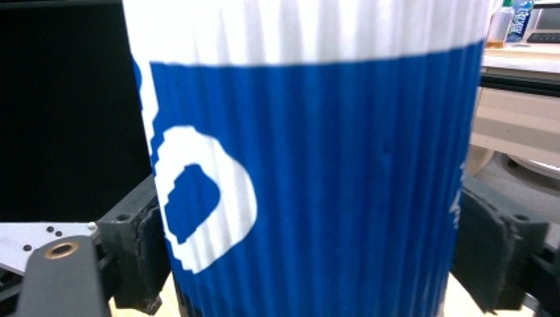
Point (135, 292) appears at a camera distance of 6.8 cm.
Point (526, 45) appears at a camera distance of 115.4 cm.
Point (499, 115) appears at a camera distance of 121.4 cm.
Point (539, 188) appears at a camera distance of 153.1 cm.
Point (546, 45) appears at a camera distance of 113.0 cm.
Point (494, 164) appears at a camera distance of 176.6 cm.
